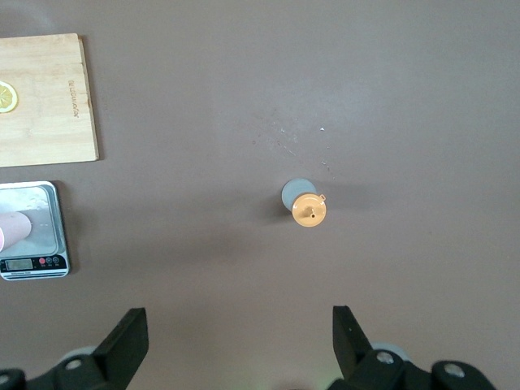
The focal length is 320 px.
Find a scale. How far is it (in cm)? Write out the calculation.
Position in the image: (35, 256)
Edges: (29, 182), (35, 278)
Apparent span = √((35 - 29)² + (278 - 182)²) = 96 px
True span ≈ 20.6 cm
Depth = focal length × true span / apparent span = 320 × 20.6 / 96 = 68.7 cm
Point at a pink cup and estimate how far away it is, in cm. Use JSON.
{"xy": [15, 223], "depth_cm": 58.1}
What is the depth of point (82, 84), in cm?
60.4
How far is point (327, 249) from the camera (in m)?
0.67
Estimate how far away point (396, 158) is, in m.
0.64
